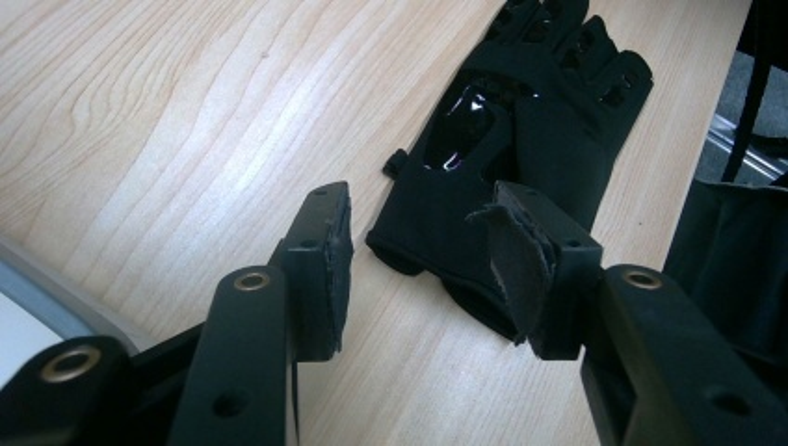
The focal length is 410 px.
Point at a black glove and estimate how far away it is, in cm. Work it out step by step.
Location: (532, 119)
Edge pixels: (438, 104), (599, 201)
Apparent span = √((599 - 438)² + (201 - 104)²) = 188 px
Physical span ≈ 9.3 cm
Distance from the camera = focal length · physical span / apparent span = 410 · 9.3 / 188 = 20.3 cm
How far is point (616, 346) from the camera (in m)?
0.068
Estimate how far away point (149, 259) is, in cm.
17.1
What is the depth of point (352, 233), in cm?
18.8
